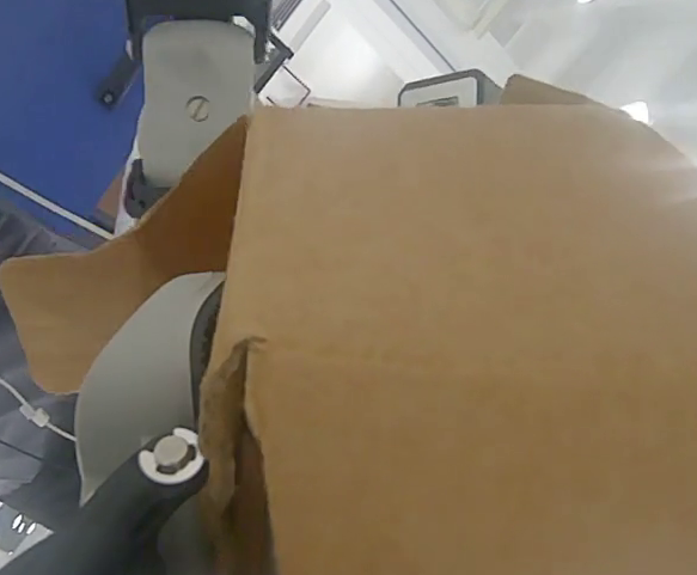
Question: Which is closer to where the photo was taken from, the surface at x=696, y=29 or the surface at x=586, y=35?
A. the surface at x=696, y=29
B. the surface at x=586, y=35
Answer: A.

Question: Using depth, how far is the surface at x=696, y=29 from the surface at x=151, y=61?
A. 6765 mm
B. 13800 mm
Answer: A.

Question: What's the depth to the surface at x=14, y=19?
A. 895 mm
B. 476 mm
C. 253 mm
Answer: B.

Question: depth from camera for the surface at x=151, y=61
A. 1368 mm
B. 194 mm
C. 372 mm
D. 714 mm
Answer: B.

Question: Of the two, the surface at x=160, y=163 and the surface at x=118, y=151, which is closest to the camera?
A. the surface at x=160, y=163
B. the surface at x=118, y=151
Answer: A.

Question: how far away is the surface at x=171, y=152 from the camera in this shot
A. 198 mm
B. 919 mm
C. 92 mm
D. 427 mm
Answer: A.

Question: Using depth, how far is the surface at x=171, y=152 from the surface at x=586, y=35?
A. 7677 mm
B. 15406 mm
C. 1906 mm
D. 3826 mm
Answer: A.

